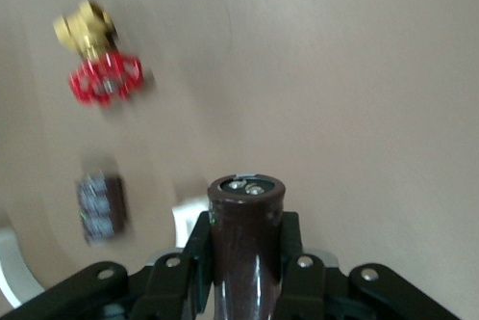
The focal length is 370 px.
Let me check the distance from the dark electrolytic capacitor at pixel (98, 192) to the red handwheel at pixel (113, 76). Use centimetres.

8.7

Not the length, the width: how wide is the red handwheel? Use centimetres.

4.8

Measure longest side of the dark electrolytic capacitor at pixel (98, 192). Use centimetres.

4.9

